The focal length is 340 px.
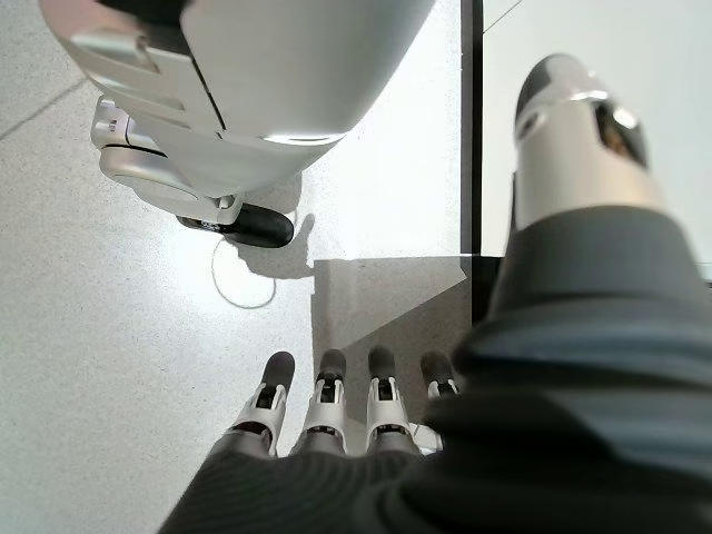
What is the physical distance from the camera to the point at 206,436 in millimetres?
621

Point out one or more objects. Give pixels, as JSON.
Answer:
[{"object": "speckled floor", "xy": [100, 277]}]

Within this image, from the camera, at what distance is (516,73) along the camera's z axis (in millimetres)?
546

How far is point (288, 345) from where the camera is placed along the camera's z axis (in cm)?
62.7

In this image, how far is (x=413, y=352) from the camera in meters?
0.680

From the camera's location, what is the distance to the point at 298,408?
2.113 ft
